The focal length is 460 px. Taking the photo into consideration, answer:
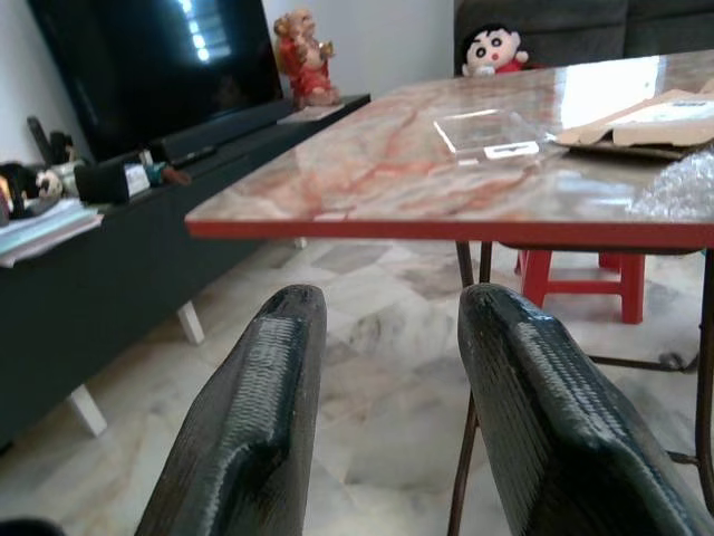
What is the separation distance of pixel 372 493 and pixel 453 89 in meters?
0.846

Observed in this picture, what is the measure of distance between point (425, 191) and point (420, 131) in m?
0.252

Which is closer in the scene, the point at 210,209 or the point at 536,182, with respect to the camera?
the point at 536,182

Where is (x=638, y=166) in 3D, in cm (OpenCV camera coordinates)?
(23.0, -8.3, 37.2)

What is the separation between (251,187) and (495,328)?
479mm

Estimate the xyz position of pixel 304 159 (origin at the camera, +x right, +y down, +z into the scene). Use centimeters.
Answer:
(-7.6, -14.3, 59.9)

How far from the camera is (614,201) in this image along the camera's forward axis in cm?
32.6

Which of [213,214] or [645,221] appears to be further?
[213,214]

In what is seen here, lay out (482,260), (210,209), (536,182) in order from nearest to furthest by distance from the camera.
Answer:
(536,182) → (210,209) → (482,260)

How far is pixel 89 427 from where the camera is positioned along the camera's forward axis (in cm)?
118.7

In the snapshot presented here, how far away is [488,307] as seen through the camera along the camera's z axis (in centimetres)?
8.4

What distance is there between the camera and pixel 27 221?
0.937m

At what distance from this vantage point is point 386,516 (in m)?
0.893

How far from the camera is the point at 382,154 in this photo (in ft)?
1.804

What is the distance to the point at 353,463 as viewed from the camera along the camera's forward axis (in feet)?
3.331

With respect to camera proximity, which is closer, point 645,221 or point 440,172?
point 645,221

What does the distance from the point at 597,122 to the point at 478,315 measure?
1.580 feet

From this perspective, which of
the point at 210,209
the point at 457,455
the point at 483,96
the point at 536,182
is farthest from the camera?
the point at 457,455

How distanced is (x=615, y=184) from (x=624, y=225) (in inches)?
2.54

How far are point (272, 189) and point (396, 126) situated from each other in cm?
27.7

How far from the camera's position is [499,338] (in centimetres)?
7.5

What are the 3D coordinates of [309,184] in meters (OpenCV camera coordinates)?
(-0.056, -0.089, 0.490)

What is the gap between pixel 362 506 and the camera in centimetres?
92.1
